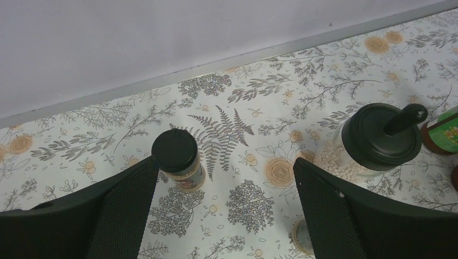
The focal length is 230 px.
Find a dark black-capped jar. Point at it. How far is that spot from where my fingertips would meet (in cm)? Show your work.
Where the fingertips would meet: at (226, 161), depth ≈ 14.9 cm
Dark black-capped jar: at (174, 150), depth ≈ 20.4 cm
Ahead = object depth - fingertip depth = 20.4 - 14.9 = 5.5 cm
Right of the fingertips ≈ -4.7 cm
Down from the fingertips ≈ -0.2 cm
Total distance = sqrt(ahead^2 + right^2 + down^2) = sqrt(5.5^2 + (-4.7)^2 + (-0.2)^2) = 7.2 cm
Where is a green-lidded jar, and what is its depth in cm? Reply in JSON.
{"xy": [439, 129], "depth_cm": 29.6}
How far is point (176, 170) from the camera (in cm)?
20.0
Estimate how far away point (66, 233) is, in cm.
6.3
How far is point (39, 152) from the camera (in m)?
0.311
